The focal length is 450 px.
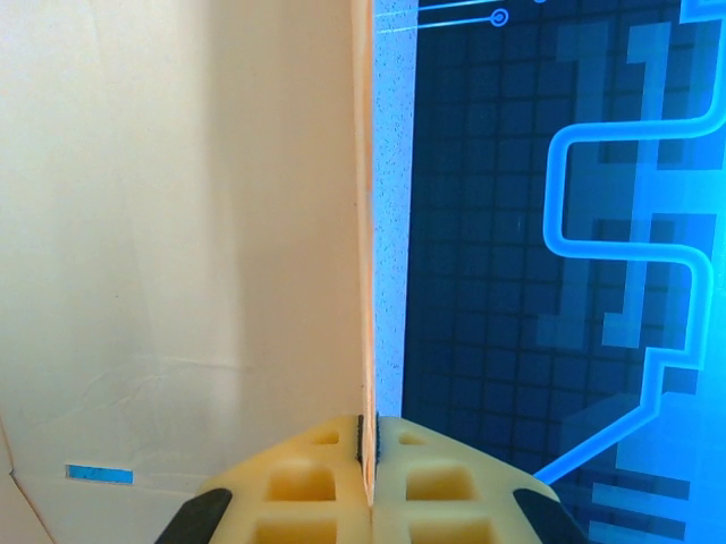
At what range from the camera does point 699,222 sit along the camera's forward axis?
41.3 centimetres

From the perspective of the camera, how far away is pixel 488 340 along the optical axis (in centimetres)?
48.8

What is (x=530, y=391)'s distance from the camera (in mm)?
479

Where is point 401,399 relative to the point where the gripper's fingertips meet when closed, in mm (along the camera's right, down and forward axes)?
(41, 108, 420)

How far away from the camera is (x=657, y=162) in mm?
420

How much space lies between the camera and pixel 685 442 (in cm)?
43.5

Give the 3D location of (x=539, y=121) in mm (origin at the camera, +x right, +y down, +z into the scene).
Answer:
(178, -158, 449)

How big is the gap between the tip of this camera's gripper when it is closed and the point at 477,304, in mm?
413

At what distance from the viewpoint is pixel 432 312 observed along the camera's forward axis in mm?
505

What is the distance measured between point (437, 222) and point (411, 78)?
15.5 cm

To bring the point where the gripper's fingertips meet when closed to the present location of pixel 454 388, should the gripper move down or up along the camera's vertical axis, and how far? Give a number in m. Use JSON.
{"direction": "down", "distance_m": 0.093}

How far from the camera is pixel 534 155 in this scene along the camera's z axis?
45.4 centimetres

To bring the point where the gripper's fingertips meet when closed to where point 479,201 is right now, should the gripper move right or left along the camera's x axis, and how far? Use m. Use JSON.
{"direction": "right", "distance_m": 0.121}

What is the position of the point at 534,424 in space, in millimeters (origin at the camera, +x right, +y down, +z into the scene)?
(185, 161, 480)

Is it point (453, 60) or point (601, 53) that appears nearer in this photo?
point (601, 53)

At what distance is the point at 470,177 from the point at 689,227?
0.21 metres

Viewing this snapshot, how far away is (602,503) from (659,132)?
0.38 m

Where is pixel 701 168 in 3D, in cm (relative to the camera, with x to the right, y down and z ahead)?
(31.3, -10.1, 40.8)

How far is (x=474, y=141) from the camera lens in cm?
47.2

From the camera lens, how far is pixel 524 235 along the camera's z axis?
465 mm

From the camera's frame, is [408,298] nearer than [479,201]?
No

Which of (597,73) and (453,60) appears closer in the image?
(597,73)

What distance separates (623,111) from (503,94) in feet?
0.38

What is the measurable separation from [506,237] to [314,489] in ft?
1.44

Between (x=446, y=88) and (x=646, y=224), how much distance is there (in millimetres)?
244
